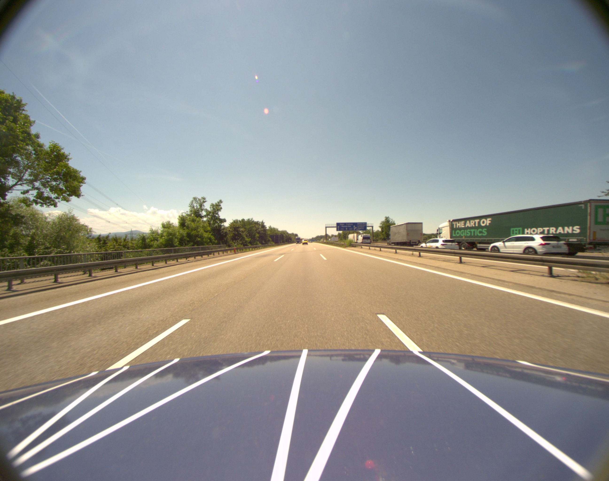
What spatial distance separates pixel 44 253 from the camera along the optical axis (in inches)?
483

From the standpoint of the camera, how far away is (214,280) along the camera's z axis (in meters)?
9.30

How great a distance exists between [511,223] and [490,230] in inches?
93.0

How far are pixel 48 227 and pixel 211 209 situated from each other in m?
20.5

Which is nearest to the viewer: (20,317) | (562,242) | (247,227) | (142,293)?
(20,317)

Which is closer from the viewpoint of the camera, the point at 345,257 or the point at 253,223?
the point at 345,257

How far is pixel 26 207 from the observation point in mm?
18603

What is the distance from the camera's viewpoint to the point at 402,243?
3441 centimetres

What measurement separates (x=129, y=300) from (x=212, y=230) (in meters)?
31.2

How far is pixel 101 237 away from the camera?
84.9 ft

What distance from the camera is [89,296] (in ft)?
23.3

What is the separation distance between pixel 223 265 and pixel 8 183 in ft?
51.6

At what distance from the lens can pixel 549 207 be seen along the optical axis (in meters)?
16.7

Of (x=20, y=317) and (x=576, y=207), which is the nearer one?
(x=20, y=317)

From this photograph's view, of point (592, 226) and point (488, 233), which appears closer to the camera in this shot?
point (592, 226)

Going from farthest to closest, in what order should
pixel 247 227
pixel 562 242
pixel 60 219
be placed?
pixel 247 227, pixel 60 219, pixel 562 242

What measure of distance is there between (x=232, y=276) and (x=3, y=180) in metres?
16.4

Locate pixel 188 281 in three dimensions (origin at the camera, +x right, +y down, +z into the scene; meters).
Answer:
(-5.05, 1.65, 9.20)

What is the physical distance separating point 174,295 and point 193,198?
33.0 meters

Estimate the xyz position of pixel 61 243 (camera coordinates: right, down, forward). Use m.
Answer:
(-19.78, 0.06, 17.31)

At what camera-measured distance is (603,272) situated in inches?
214

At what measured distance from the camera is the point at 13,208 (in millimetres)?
14827

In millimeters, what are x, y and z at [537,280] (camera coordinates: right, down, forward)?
(7600, 1218, 7000)
